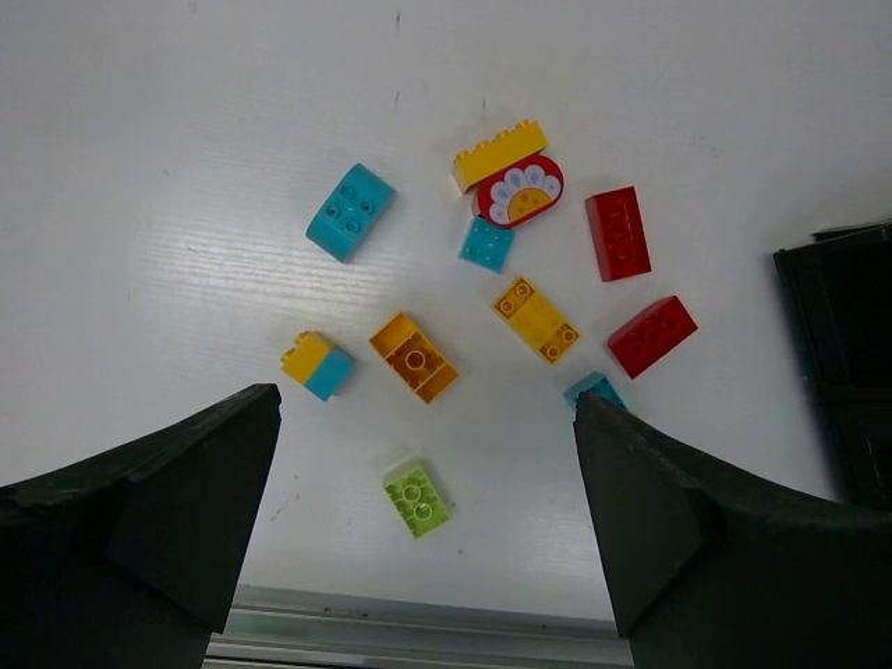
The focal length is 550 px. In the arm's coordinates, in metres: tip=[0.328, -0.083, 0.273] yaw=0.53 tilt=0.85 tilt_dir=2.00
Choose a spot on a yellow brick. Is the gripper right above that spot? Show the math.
Yellow brick: at (301, 361)
Where the gripper would land: (401, 352)
Error right in the image ≈ -0.068 m
Error up in the image ≈ -0.008 m
Image right, in the arm's axes = (cos(yaw), sin(yaw)) = (cos(0.53), sin(0.53)) = (0.863, 0.506)
Image up, in the arm's axes = (-sin(yaw), cos(yaw)) = (-0.506, 0.863)
Move = error right * image right + error up * image up = -0.068 * (0.863, 0.506) + (-0.008) * (-0.506, 0.863) = (-0.055, -0.041) m
Target = tip + move = (0.328, -0.083) + (-0.055, -0.041) = (0.273, -0.124) m
Length of the move = sqrt((-0.055)^2 + (-0.041)^2) = 0.069 m
Lined up (within 0.02 m)? 0.069 >= 0.02, so no
